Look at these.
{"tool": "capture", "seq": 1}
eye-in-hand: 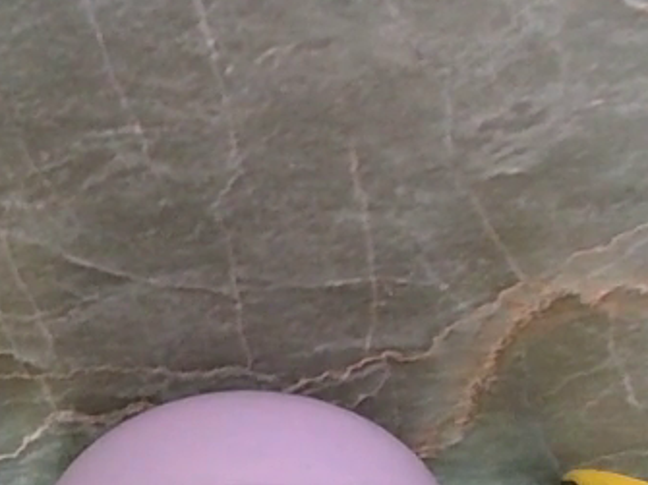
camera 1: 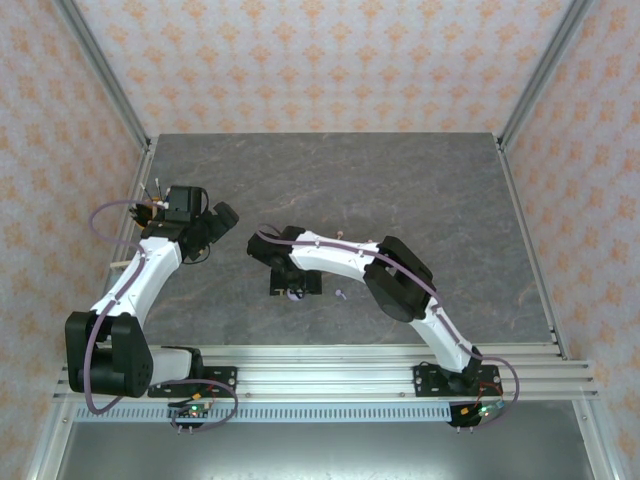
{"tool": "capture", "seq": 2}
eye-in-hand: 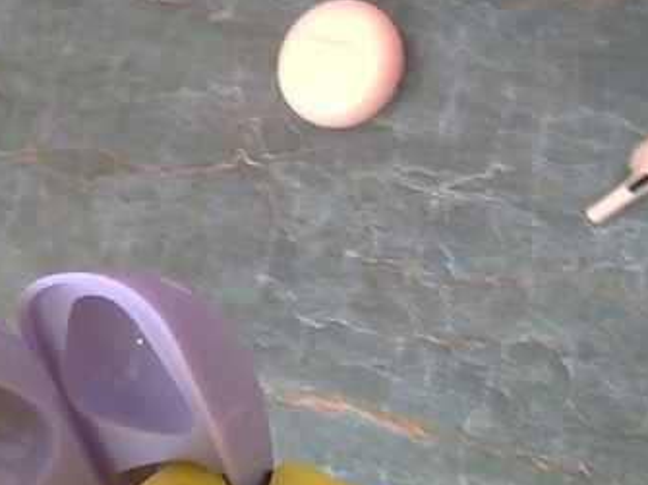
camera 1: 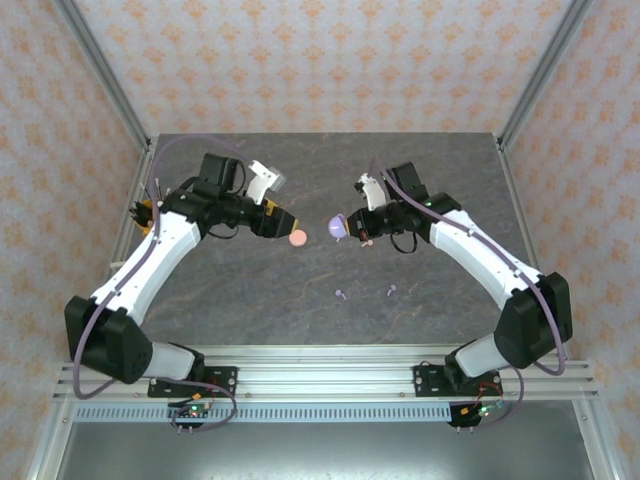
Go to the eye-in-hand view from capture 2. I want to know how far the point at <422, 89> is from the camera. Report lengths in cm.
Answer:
Roughly 28.7 cm from the viewpoint.
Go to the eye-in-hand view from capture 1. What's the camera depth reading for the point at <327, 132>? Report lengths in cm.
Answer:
The camera is 7.4 cm from the point at <327, 132>.
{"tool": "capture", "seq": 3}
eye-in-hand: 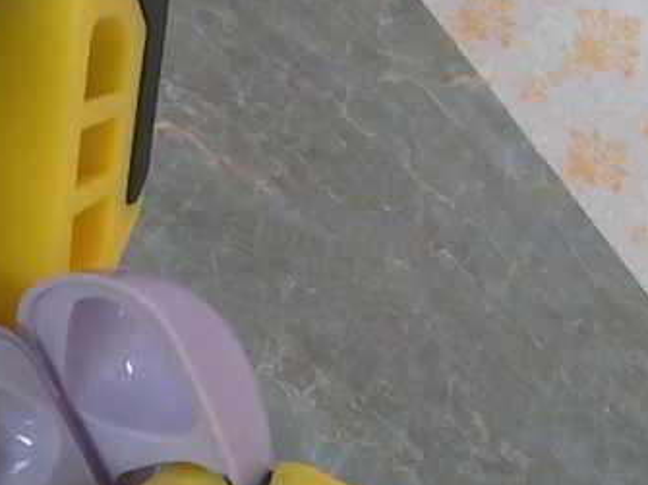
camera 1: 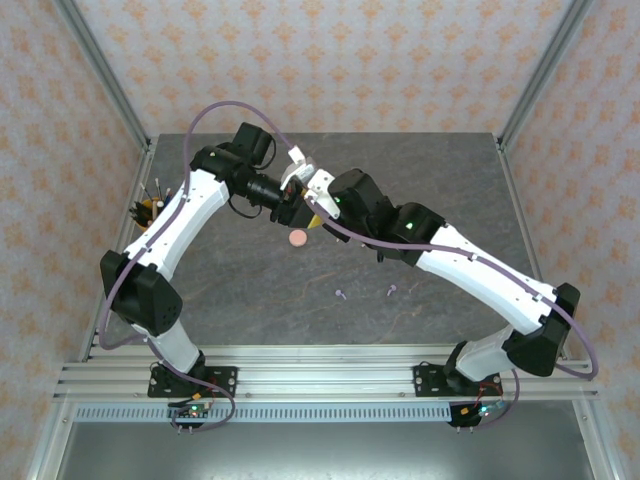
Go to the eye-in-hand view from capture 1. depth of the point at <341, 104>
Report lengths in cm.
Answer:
7.3 cm, roughly.
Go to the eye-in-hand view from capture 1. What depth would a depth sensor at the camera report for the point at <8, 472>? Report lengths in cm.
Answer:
I'd estimate 8.9 cm.
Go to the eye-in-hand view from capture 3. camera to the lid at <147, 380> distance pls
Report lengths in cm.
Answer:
I'd estimate 8.4 cm.
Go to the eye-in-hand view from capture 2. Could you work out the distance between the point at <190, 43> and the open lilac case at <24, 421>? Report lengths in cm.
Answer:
Roughly 28.0 cm in a straight line.
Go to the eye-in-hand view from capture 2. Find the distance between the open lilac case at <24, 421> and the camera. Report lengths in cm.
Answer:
8.2 cm.
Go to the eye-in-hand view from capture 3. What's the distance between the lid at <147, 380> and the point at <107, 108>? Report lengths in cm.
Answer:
About 3.8 cm.
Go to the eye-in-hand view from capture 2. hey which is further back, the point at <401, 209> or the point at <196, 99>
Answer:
The point at <196, 99> is farther.
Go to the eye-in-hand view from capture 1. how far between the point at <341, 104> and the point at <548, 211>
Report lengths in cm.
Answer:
About 2.5 cm, straight-line.
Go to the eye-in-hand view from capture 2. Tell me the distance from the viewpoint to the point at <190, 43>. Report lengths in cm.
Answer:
Close to 33.8 cm.
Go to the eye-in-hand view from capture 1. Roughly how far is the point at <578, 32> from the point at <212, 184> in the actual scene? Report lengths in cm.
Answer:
Approximately 3.8 cm.
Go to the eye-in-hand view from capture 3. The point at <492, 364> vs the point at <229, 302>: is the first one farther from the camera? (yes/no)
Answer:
yes
